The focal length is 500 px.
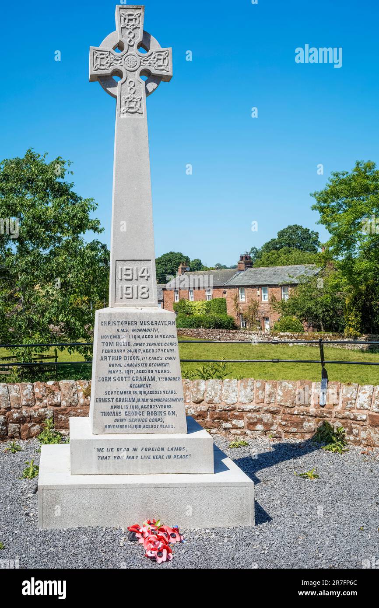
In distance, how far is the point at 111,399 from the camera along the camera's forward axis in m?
4.90

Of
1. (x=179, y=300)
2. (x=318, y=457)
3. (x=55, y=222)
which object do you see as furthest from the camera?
(x=179, y=300)

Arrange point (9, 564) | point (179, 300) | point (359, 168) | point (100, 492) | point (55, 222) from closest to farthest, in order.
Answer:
point (9, 564) → point (100, 492) → point (55, 222) → point (359, 168) → point (179, 300)

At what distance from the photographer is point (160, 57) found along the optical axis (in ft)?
17.7

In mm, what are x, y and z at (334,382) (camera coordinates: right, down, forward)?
(2093, 1137, 7281)

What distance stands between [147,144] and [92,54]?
1117 millimetres

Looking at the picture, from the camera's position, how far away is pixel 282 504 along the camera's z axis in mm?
5090

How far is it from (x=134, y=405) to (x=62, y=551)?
1425 millimetres

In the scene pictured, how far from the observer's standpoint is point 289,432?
7.32 metres

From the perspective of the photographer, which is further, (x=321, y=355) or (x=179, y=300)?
(x=179, y=300)

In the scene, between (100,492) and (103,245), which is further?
(103,245)

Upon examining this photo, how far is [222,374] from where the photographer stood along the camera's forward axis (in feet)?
28.5

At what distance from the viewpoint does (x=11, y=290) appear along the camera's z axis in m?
16.2

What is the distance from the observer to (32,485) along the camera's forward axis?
5.45 m

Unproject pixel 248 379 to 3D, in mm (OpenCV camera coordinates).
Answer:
(887, 1135, 7523)

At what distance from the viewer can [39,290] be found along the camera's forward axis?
15.0m

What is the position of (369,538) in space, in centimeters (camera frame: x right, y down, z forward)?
(154, 201, 430)

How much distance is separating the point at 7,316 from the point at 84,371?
4086 mm

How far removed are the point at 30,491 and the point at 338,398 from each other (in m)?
4.23

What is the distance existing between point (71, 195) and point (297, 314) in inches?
913

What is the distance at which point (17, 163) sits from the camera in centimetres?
1758

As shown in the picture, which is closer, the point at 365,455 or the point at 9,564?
the point at 9,564

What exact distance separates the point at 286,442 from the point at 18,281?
11031 mm
